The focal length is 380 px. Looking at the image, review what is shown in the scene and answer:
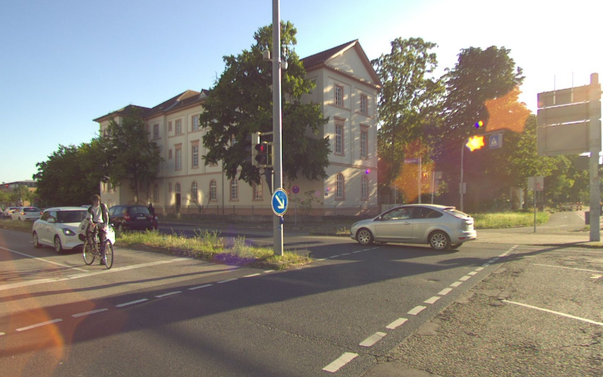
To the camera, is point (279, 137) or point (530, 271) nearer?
point (530, 271)

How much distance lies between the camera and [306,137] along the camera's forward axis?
29.4 m

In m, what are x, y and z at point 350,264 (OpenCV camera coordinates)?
(1.16, 1.77, 9.23)

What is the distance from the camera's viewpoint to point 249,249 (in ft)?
34.7

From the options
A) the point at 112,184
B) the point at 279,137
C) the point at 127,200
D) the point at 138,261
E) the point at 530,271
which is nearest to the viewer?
the point at 530,271

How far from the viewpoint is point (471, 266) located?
8.95 meters

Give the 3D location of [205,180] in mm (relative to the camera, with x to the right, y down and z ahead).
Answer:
(-10768, -866, 42294)

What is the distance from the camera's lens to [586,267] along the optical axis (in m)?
8.71

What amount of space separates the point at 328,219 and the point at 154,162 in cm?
2428

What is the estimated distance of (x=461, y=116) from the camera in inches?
1542

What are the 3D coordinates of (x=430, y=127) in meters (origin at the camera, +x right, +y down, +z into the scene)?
(12.96, -5.99, 39.74)

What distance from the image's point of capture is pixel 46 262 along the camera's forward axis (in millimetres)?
10003

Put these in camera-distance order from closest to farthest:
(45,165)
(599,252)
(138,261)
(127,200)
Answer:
(138,261)
(599,252)
(127,200)
(45,165)

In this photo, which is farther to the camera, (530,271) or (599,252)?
(599,252)

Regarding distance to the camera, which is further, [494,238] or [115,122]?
[115,122]

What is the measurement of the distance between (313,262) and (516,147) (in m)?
33.4

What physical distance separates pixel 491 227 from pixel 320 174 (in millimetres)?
18495

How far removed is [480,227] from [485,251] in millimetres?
773

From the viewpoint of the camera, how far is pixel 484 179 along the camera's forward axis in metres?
35.9

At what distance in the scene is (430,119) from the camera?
1573 inches

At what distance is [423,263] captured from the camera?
9.37 m

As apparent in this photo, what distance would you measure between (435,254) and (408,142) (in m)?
29.4

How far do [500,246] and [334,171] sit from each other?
2028cm
